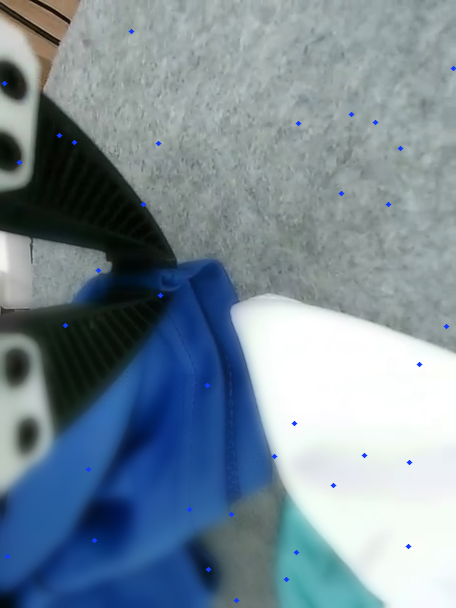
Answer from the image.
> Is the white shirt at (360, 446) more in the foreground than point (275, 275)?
yes
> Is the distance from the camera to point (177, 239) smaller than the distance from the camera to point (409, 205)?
no
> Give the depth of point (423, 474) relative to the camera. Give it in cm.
9.7
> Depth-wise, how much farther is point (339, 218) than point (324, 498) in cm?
2.3
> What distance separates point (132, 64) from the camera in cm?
18.5
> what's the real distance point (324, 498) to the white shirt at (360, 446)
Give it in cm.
1.6
